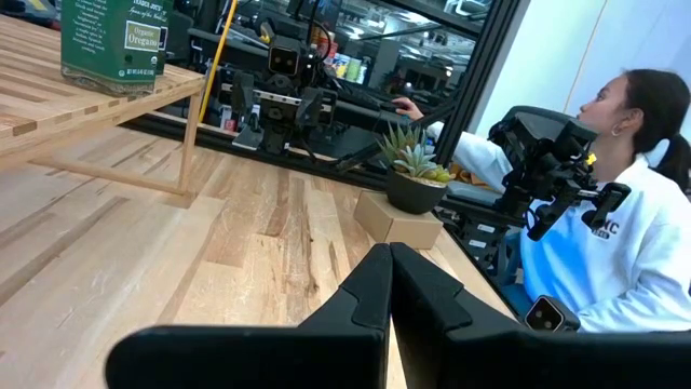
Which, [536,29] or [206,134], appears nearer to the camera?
[206,134]

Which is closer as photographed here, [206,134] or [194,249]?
[194,249]

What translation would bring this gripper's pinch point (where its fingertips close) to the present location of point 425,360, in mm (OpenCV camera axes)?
(5, 12, -42)

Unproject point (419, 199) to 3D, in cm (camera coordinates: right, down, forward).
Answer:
(10.6, 0.1, 52.7)

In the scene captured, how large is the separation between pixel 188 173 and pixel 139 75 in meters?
0.259

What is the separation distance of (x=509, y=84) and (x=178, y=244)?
2200mm

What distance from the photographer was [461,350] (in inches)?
1.98

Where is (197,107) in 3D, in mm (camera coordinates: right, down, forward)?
(-201, -121, 462)

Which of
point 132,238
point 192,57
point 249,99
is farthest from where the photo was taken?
point 192,57

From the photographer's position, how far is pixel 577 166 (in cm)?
57.8

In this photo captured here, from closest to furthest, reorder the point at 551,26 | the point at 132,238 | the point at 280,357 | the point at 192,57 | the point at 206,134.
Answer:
the point at 280,357 → the point at 132,238 → the point at 206,134 → the point at 192,57 → the point at 551,26

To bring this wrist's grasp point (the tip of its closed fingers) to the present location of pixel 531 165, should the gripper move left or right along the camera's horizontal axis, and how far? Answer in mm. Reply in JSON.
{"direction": "right", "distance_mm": 356}

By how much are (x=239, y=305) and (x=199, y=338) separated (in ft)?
1.080

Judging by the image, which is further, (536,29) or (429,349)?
(536,29)

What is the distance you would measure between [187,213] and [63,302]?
187 millimetres

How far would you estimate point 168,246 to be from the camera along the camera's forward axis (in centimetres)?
39.2

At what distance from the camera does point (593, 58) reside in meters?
2.058

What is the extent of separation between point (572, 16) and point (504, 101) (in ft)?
1.909

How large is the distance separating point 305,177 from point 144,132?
0.331 metres

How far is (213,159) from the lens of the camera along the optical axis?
2.181ft

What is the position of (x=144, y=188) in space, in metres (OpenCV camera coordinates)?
(-0.289, -0.015, 0.490)

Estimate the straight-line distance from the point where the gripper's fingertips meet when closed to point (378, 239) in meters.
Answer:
0.435

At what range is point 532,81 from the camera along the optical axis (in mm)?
2101

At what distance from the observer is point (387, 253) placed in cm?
9.5

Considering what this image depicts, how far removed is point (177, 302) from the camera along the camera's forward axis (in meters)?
0.320

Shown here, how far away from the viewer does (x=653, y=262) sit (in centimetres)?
67.4

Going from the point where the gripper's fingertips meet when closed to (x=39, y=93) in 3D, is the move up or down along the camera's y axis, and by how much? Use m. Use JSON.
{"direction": "up", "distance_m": 0.086}
